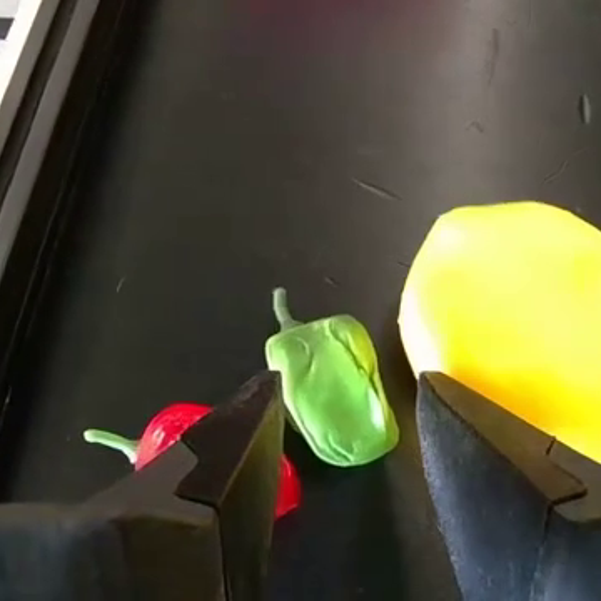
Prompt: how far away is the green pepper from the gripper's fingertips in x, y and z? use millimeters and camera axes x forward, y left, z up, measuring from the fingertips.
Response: 14, 7, 9

